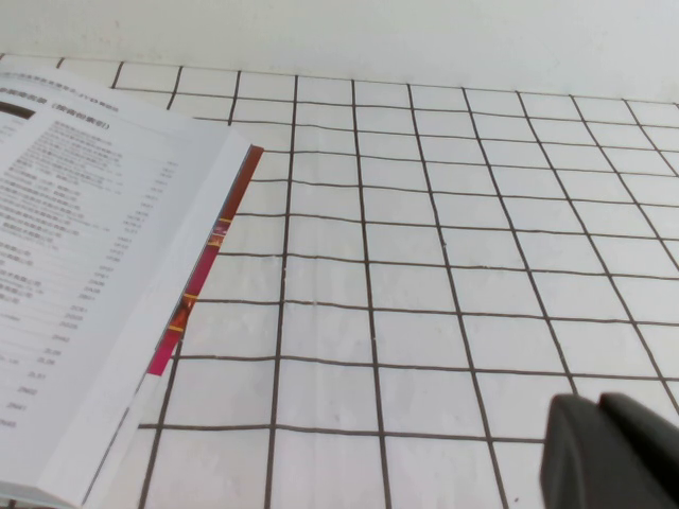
**Question:** Tell me the distance between the camera and point (346, 433). Use mm. A rough figure will do. Number only.
**Answer:** 286

**Question:** Camera distance of point (399, 120)? Use mm. A rough figure will do. Number only.
**Answer:** 511

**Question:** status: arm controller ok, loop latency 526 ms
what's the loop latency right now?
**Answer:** the loop latency is 526 ms.

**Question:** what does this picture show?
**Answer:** an open book or catalogue with printed text lies on a white surface with a dark grid, with a dark blurry gripper part in the bottom right corner.

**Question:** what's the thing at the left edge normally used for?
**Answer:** it's normally used for reading or looking up information.

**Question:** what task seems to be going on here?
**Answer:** maybe handling or moving a book

**Question:** Depth estimate for point (371, 268), please. Use mm. A rough figure will do. Number only.
**Answer:** 372

**Question:** Check: the red cover strip at (207, 265) nearer than 300 millimetres to camera?
**Answer:** no

